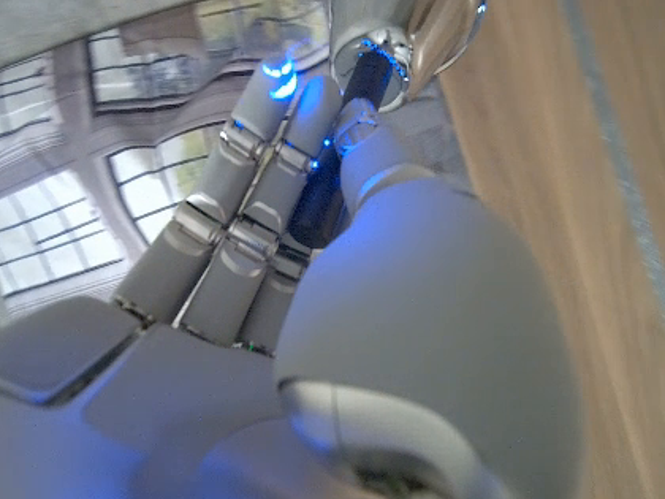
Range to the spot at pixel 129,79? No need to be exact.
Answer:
0.53 m
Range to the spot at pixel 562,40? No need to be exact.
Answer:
0.42 m
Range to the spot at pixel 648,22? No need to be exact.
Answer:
0.35 m
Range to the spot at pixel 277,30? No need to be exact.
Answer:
0.58 m
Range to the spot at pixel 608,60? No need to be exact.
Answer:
0.38 m
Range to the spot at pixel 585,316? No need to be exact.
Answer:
0.50 m
